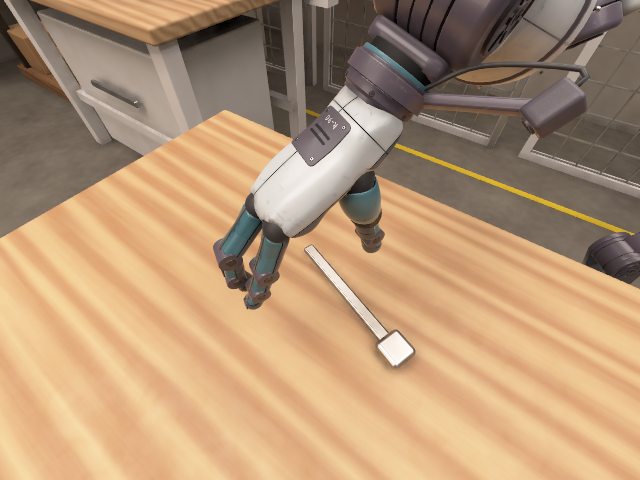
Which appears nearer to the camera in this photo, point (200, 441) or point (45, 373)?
point (200, 441)

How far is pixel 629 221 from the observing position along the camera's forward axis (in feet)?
5.033

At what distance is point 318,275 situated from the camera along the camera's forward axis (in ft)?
1.511

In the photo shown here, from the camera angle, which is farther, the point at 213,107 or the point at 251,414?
the point at 213,107

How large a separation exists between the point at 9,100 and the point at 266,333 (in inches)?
123.66

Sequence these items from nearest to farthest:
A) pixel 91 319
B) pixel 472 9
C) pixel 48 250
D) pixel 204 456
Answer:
1. pixel 472 9
2. pixel 204 456
3. pixel 91 319
4. pixel 48 250

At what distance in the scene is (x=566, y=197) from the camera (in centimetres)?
164.0

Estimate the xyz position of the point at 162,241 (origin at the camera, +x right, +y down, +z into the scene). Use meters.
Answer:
(-0.258, 0.002, 0.500)

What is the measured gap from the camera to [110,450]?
1.067 ft

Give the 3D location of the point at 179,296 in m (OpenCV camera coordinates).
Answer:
(-0.202, 0.081, 0.438)

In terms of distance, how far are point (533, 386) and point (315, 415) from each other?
262 mm

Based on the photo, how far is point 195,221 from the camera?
0.527m

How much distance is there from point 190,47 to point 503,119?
65.17 inches

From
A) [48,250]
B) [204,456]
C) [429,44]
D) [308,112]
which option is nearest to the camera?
[429,44]

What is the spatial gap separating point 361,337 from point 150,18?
108.7 cm

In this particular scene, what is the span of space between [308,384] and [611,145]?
8.375ft

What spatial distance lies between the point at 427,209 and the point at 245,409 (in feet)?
1.383

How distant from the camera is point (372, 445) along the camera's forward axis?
32.8cm

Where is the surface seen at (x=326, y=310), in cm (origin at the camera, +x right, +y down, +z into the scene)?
(0.9, 9.8, 42.5)

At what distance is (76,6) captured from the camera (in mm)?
999

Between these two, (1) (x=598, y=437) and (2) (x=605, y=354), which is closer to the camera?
(1) (x=598, y=437)

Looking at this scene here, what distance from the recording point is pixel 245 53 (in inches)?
52.63

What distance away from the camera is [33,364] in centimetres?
38.0
